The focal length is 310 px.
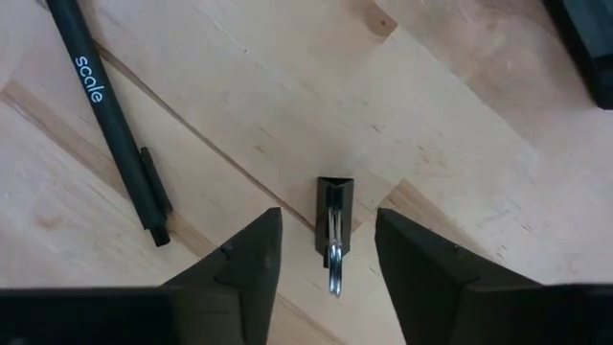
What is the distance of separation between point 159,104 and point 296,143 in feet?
0.197

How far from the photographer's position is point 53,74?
0.131 metres

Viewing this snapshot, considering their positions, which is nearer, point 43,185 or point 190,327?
point 190,327

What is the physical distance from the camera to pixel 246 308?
61 millimetres

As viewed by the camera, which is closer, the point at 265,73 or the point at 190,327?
the point at 190,327

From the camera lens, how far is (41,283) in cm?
14.7

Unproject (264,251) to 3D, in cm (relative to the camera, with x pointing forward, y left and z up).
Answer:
(7.5, 1.0, -1.9)

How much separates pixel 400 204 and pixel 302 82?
0.066m

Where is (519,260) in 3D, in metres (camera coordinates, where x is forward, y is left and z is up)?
(0.135, -0.094, -0.040)

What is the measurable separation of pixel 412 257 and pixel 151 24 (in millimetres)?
130

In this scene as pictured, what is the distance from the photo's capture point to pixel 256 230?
3.34 inches

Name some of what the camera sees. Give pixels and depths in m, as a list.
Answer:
- black pen [106,117]: 0.125 m

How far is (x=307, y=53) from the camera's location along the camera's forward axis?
12.5cm

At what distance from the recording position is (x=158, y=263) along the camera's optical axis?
5.61 inches

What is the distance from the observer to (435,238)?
0.082 meters

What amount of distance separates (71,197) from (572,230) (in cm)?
22.1

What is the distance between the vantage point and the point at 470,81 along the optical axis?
12.5cm
